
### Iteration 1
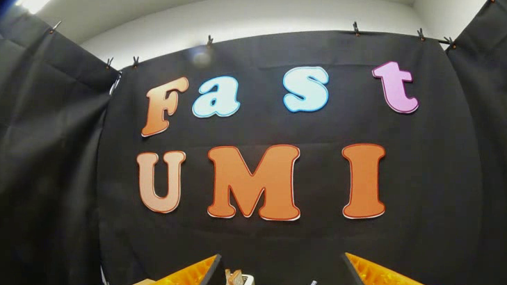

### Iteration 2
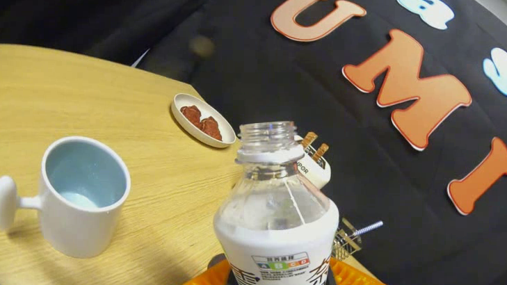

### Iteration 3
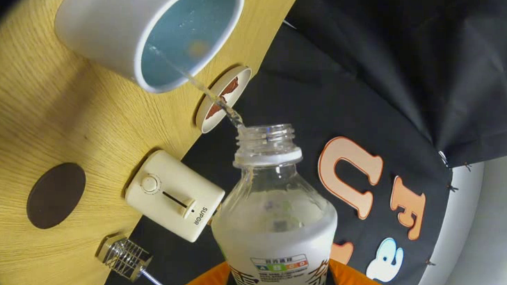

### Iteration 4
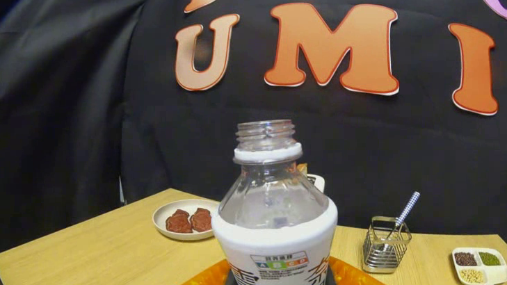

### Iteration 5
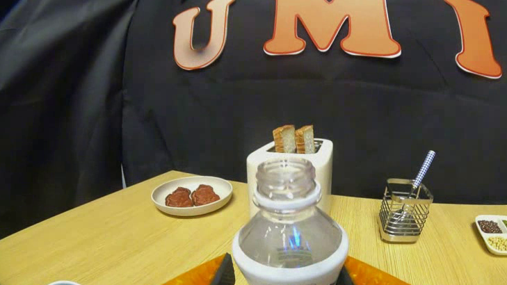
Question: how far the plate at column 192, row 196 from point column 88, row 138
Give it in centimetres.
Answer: 74.9 cm.

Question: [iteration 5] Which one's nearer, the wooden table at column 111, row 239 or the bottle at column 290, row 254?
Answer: The bottle.

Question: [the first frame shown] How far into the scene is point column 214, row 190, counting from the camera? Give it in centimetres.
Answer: 84.6 cm.

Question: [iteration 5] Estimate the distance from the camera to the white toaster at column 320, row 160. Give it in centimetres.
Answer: 29.5 cm.

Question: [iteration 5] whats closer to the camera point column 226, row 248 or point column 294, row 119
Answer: Point column 226, row 248.

